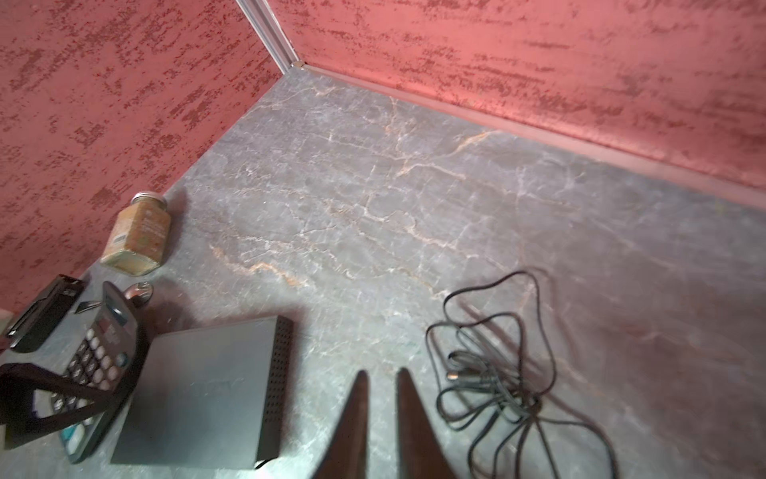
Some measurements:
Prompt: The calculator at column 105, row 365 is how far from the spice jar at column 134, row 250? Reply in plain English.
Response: Straight-line distance, the spice jar at column 134, row 250 to the calculator at column 105, row 365: 0.130 metres.

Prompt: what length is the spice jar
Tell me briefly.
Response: The length of the spice jar is about 0.118 metres.

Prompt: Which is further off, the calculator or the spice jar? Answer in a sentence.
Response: Comparing the calculator with the spice jar, the object at greater depth is the spice jar.

